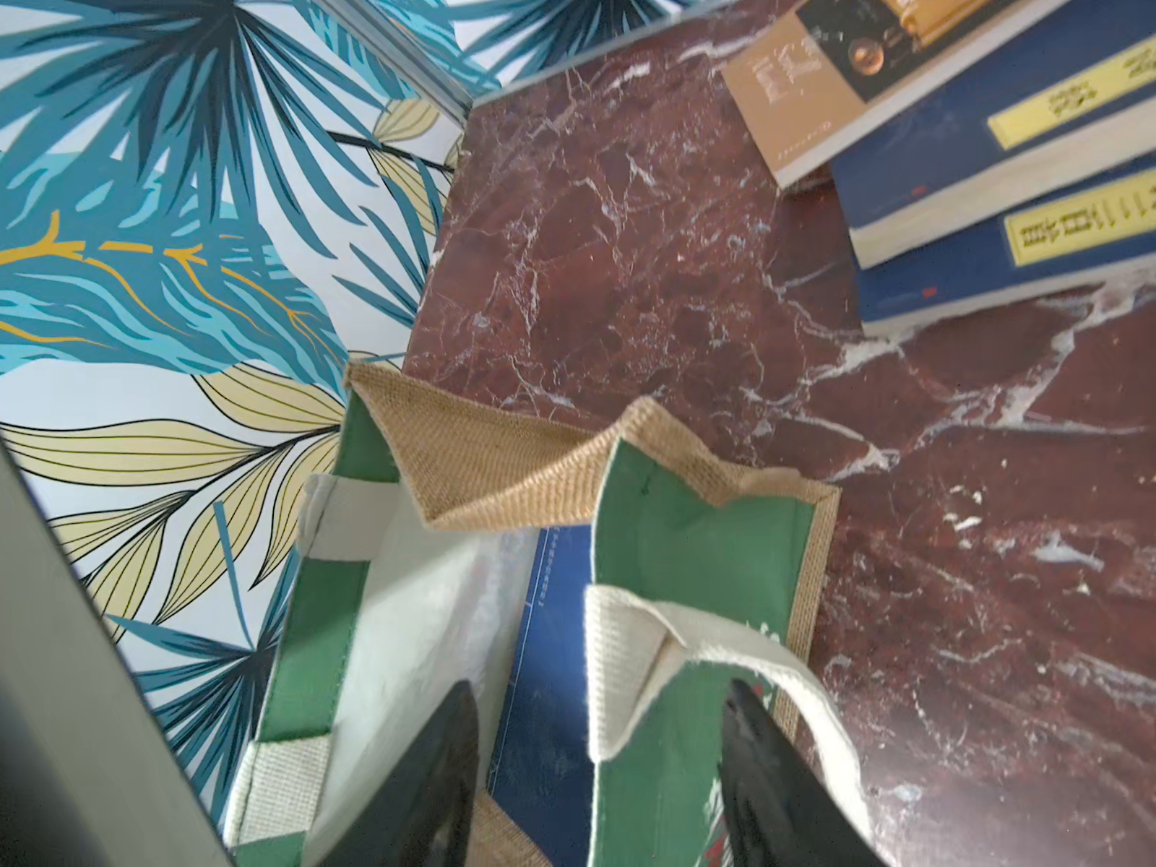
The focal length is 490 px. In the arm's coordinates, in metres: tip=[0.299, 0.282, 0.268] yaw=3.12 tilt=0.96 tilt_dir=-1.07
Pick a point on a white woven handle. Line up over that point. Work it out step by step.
White woven handle: at (646, 639)
Spot straight below the gripper: (843, 638)
Gap right in the picture ≈ -0.008 m
Gap up in the picture ≈ 0.009 m
Picture right, in the arm's axes = (cos(yaw), sin(yaw)) = (cos(3.12), sin(3.12)) = (-1.000, 0.022)
Picture up, in the arm's axes = (-sin(yaw), cos(yaw)) = (-0.022, -1.000)
Move = gap right * picture right + gap up * picture up = -0.008 * (-1.000, 0.022) + 0.009 * (-0.022, -1.000) = (0.008, -0.009) m
Goal = tip + move = (0.299, 0.282) + (0.008, -0.009) = (0.307, 0.273) m
Length of the move = sqrt(0.008^2 + (-0.009)^2) = 0.012 m
Lined up before moving (within 0.02 m)? 0.012 < 0.02, so yes
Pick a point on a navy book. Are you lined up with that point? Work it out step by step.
Navy book: at (1119, 76)
Spot straight below the gripper: (843, 638)
Gap right in the picture ≈ 0.171 m
Gap up in the picture ≈ 0.251 m
Picture right, in the arm's axes = (cos(yaw), sin(yaw)) = (cos(3.12), sin(3.12)) = (-1.000, 0.022)
Picture up, in the arm's axes = (-sin(yaw), cos(yaw)) = (-0.022, -1.000)
Move = gap right * picture right + gap up * picture up = 0.171 * (-1.000, 0.022) + 0.251 * (-0.022, -1.000) = (-0.177, -0.247) m
Goal = tip + move = (0.299, 0.282) + (-0.177, -0.247) = (0.122, 0.035) m
Length of the move = sqrt((-0.177)^2 + (-0.247)^2) = 0.304 m
Lined up (within 0.02 m)? 0.304 >= 0.02, so no
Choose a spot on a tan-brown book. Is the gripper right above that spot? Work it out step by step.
Tan-brown book: at (844, 61)
Spot straight below the gripper: (843, 638)
Gap right in the picture ≈ 0.059 m
Gap up in the picture ≈ 0.355 m
Picture right, in the arm's axes = (cos(yaw), sin(yaw)) = (cos(3.12), sin(3.12)) = (-1.000, 0.022)
Picture up, in the arm's axes = (-sin(yaw), cos(yaw)) = (-0.022, -1.000)
Move = gap right * picture right + gap up * picture up = 0.059 * (-1.000, 0.022) + 0.355 * (-0.022, -1.000) = (-0.067, -0.354) m
Goal = tip + move = (0.299, 0.282) + (-0.067, -0.354) = (0.232, -0.072) m
Length of the move = sqrt((-0.067)^2 + (-0.354)^2) = 0.360 m
Lined up (within 0.02 m)? 0.360 >= 0.02, so no
